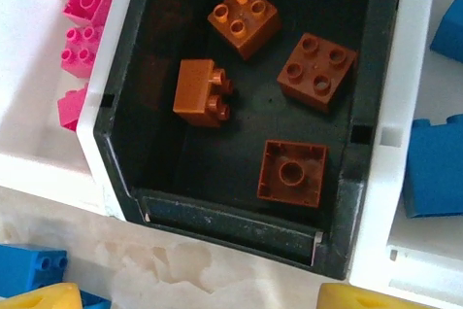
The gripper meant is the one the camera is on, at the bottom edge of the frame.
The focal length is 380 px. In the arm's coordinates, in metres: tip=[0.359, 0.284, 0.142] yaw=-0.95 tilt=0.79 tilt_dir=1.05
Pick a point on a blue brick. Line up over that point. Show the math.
Blue brick: at (450, 179)
Spot straight below the gripper: (290, 277)
Offset right in the image ≈ 0.075 m
Offset up in the image ≈ 0.042 m
Image right, in the arm's axes = (cos(yaw), sin(yaw)) = (cos(-0.95), sin(-0.95)) = (0.582, -0.813)
Image up, in the arm's axes = (-sin(yaw), cos(yaw)) = (0.813, 0.582)
Move = offset right × image right + offset up × image up = 0.075 × (0.582, -0.813) + 0.042 × (0.813, 0.582) = (0.078, -0.037) m
New position = tip + move = (0.359, 0.284) + (0.078, -0.037) = (0.437, 0.247) m
Length of the move = √(0.078² + (-0.037)²) = 0.086 m
Lined up already (within 0.02 m)? 0.086 ≥ 0.02, so no
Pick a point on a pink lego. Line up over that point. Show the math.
Pink lego: at (87, 6)
Spot straight below the gripper: (290, 277)
Offset right in the image ≈ -0.129 m
Offset up in the image ≈ 0.189 m
Image right, in the arm's axes = (cos(yaw), sin(yaw)) = (cos(-0.95), sin(-0.95)) = (0.582, -0.813)
Image up, in the arm's axes = (-sin(yaw), cos(yaw)) = (0.813, 0.582)
Move = offset right × image right + offset up × image up = -0.129 × (0.582, -0.813) + 0.189 × (0.813, 0.582) = (0.079, 0.215) m
New position = tip + move = (0.359, 0.284) + (0.079, 0.215) = (0.438, 0.499) m
Length of the move = √(0.079² + 0.215²) = 0.229 m
Lined up already (within 0.02 m)? 0.229 ≥ 0.02, so no
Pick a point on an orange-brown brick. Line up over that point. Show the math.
Orange-brown brick: at (248, 20)
Spot straight below the gripper: (290, 277)
Offset right in the image ≈ -0.010 m
Offset up in the image ≈ 0.145 m
Image right, in the arm's axes = (cos(yaw), sin(yaw)) = (cos(-0.95), sin(-0.95)) = (0.582, -0.813)
Image up, in the arm's axes = (-sin(yaw), cos(yaw)) = (0.813, 0.582)
Move = offset right × image right + offset up × image up = -0.010 × (0.582, -0.813) + 0.145 × (0.813, 0.582) = (0.112, 0.093) m
New position = tip + move = (0.359, 0.284) + (0.112, 0.093) = (0.471, 0.377) m
Length of the move = √(0.112² + 0.093²) = 0.146 m
Lined up already (within 0.02 m)? 0.146 ≥ 0.02, so no
